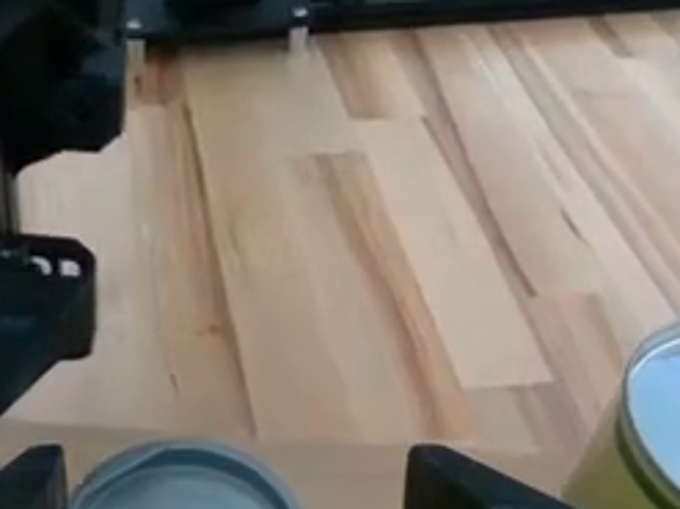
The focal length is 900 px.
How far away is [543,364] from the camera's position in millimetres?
416

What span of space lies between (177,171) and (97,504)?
0.294 m

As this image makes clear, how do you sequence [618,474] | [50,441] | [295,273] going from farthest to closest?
[295,273] → [50,441] → [618,474]

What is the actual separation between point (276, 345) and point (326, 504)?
4.71 inches

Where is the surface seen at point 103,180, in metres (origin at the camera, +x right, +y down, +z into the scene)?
(-0.131, -0.041, 0.480)

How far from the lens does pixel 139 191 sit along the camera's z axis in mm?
475

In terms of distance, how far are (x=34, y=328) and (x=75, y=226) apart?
9.86 inches

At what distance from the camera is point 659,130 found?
0.562 metres

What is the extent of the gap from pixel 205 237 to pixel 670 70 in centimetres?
32.9

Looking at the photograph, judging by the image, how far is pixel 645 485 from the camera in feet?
0.655

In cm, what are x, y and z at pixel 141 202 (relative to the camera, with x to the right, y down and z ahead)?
(-10.7, -2.8, 47.0)

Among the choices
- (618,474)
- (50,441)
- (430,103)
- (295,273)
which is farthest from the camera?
(430,103)

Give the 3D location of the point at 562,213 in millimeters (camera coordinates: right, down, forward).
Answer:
(112, -20, 498)

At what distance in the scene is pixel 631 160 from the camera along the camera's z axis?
0.537 meters

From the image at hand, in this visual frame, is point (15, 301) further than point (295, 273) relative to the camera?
No

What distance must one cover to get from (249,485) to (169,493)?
21 mm

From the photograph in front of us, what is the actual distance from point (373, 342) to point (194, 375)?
8.4 centimetres

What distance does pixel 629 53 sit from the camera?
2.044 ft

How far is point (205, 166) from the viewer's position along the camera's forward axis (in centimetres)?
49.7

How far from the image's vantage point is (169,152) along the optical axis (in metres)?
0.505

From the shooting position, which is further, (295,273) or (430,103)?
(430,103)

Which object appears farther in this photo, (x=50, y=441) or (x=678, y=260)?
(x=678, y=260)

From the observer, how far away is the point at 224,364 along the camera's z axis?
39.3cm
